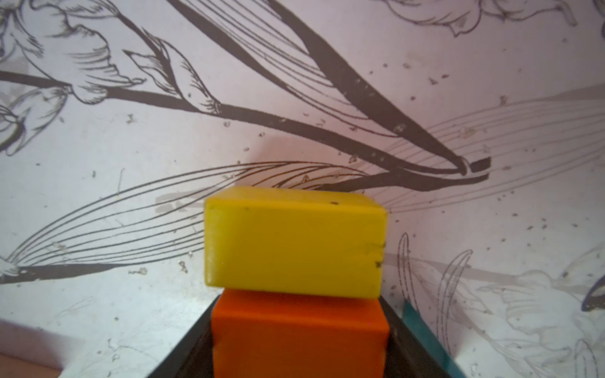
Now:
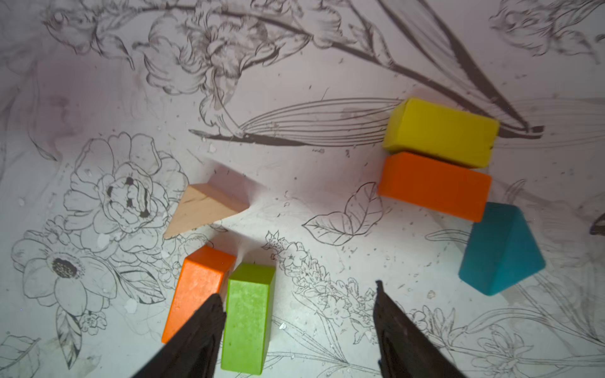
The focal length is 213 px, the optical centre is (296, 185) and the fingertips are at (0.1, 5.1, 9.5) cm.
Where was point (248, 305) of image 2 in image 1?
out of view
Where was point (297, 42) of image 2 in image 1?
[49, 101]
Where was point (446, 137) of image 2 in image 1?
[294, 259]
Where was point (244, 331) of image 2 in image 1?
out of view
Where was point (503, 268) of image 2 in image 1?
out of view
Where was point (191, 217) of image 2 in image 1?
out of view
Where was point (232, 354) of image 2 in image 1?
out of view
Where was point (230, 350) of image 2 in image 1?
out of view
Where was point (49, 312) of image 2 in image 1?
out of view
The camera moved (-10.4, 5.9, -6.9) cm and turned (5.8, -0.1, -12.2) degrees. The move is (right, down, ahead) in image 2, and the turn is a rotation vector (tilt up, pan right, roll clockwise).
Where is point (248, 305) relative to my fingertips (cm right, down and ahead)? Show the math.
In image 1: out of view, so can't triangulate
Depth: about 14.6 cm
Right of the camera: about -3.3 cm
Down from the camera: about 7.7 cm
From the fingertips = (right, down, depth) - fingertips = (-3.3, 7.7, 14.6) - (0.1, 5.1, 9.5) = (-3.4, 2.6, 5.1) cm
Would the fingertips close on that exact spot? no
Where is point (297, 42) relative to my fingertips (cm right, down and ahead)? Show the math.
In image 1: (49, 101)
Lens distortion: small
Without the rotation = (49, 101) rotated by (-5.8, 0.1, 12.2) degrees = (81, 78)
Disparity in x = 81 - 297 = -216 px
Pixels from centre = 81 - 296 = -215 px
Depth = (focal length * move right - pixels from centre * move ahead) / disparity = (213 * (-10.4) - (-215) * (-6.9)) / (-216) = (-2215.2 - 1483.5) / (-216) = -3698.7 / (-216) = 17.1 cm
Right of the camera: about 0.1 cm
Down from the camera: about -10.7 cm
From the fingertips = (right, down, depth) - fingertips = (0.1, -10.7, 17.1) - (0.1, 5.1, 9.5) = (0.0, -15.8, 7.6) cm
Would the fingertips close on that exact spot? no
